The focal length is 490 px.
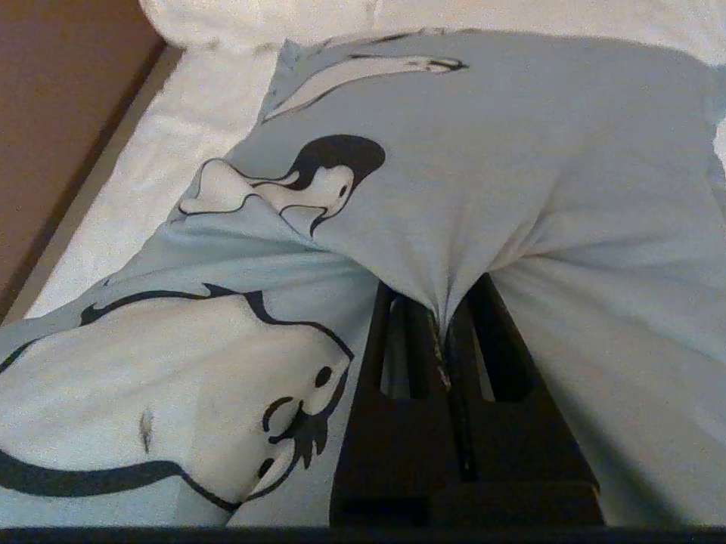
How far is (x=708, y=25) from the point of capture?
0.59 metres

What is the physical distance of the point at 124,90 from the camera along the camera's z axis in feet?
6.12

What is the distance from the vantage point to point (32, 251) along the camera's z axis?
1585mm

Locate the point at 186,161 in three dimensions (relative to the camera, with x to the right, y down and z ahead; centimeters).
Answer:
(-30.9, -19.5, 89.4)

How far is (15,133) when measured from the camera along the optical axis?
1.51m

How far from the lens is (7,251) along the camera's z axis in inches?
59.71

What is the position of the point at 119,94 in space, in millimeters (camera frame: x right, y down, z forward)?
(-877, -643, 1852)

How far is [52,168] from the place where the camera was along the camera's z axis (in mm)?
1624

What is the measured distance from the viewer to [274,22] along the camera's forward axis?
84.9 centimetres

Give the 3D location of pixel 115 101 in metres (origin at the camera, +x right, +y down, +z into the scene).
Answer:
(-0.883, -0.612, 1.832)

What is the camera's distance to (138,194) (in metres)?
0.88

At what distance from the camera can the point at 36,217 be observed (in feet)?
5.21
